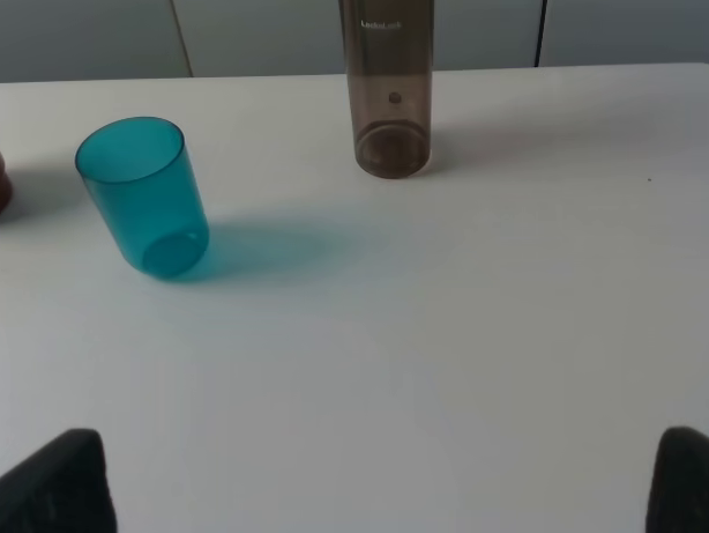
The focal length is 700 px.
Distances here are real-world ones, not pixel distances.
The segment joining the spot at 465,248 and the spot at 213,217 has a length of 7 inches.
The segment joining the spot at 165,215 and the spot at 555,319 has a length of 10 inches.
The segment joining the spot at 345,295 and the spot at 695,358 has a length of 9 inches.
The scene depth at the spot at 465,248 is 19 inches.
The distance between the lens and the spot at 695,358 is 17 inches.
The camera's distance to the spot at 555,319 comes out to 18 inches.
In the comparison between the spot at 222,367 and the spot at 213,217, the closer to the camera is the spot at 222,367.
